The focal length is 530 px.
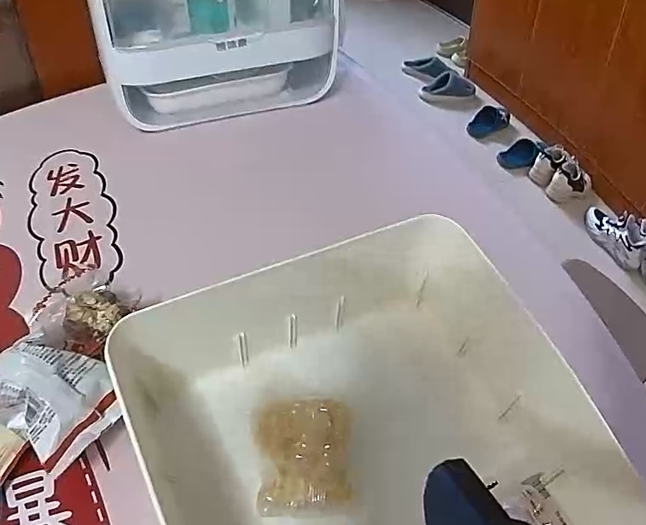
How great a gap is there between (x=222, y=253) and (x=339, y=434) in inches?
7.67

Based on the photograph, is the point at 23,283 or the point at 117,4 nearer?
the point at 23,283

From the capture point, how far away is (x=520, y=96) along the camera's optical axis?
1.948 meters

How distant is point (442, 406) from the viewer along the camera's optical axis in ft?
1.164

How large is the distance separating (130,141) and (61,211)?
0.397ft

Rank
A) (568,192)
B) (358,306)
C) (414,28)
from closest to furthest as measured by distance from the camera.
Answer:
(358,306) → (568,192) → (414,28)

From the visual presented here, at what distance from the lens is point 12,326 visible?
14.44 inches

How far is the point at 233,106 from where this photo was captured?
1.835 feet

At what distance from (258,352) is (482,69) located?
2.084 m

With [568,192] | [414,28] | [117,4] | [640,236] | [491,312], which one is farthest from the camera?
[414,28]

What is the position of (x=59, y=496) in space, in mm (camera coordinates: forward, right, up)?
(284, -167, -152)

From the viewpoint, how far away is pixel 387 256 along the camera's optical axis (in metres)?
0.362

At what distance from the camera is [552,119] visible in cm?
183.4

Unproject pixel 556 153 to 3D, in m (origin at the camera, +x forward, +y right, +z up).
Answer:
(1.739, 0.856, 0.400)

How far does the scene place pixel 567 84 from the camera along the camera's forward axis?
1700 millimetres

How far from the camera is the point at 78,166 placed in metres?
0.505

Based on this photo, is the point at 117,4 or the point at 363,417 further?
the point at 117,4

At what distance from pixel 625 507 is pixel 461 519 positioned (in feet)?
0.761

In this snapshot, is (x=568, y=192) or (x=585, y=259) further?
(x=568, y=192)

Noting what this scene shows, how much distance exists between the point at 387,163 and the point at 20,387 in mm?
402

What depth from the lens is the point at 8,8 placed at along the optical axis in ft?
1.701

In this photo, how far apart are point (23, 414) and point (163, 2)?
0.400m

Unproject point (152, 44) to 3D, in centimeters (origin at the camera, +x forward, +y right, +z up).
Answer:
(46.1, -15.5, 21.6)
